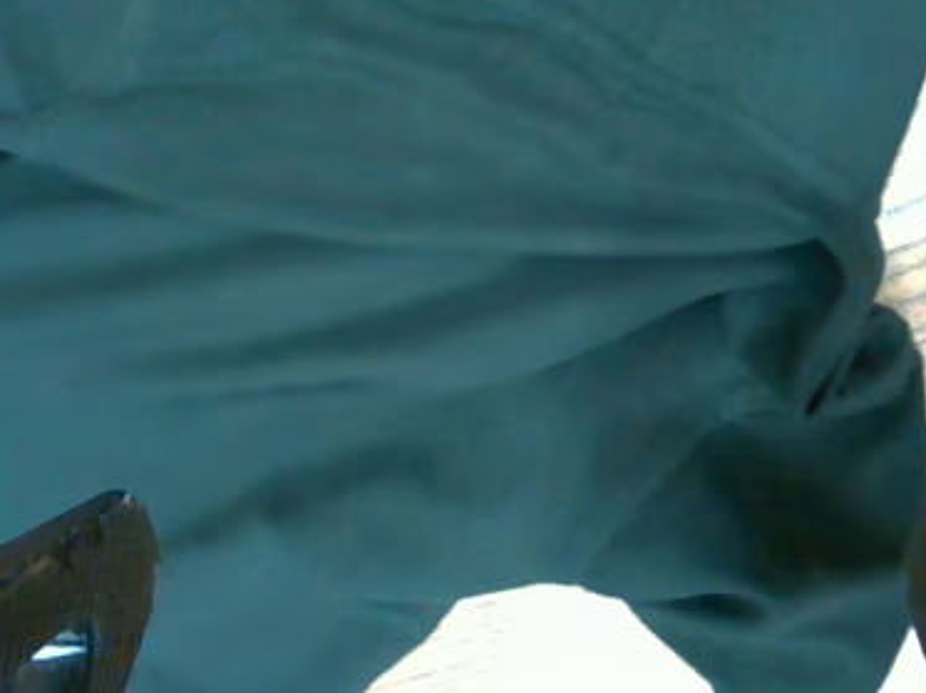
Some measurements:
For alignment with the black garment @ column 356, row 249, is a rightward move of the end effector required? No.
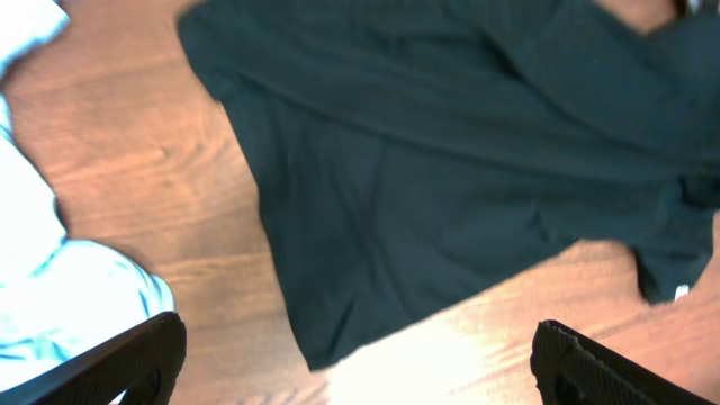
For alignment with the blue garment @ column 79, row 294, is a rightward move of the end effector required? No.
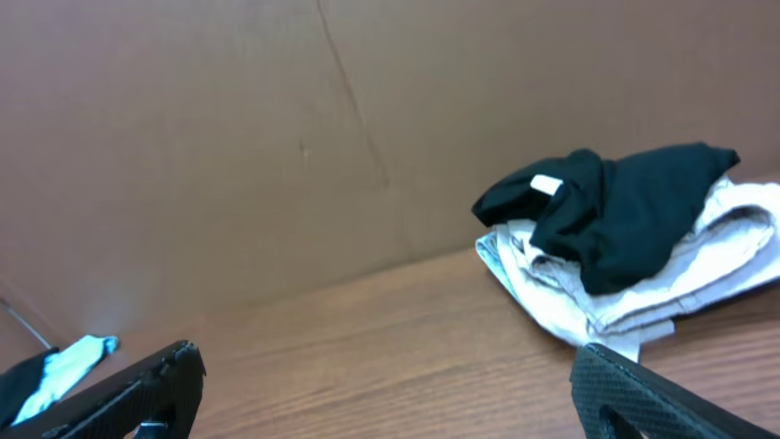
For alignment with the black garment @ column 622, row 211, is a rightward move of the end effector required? Yes.
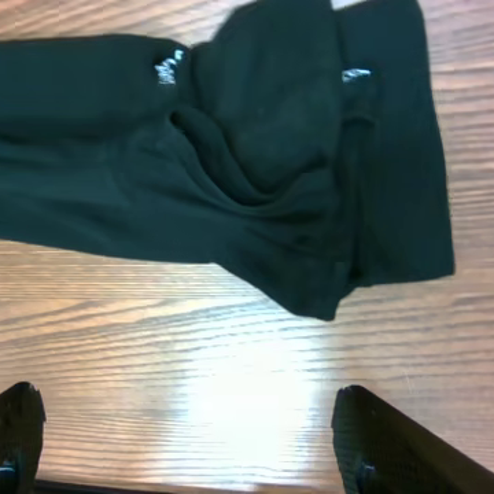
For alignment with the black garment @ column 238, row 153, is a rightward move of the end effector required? Yes.
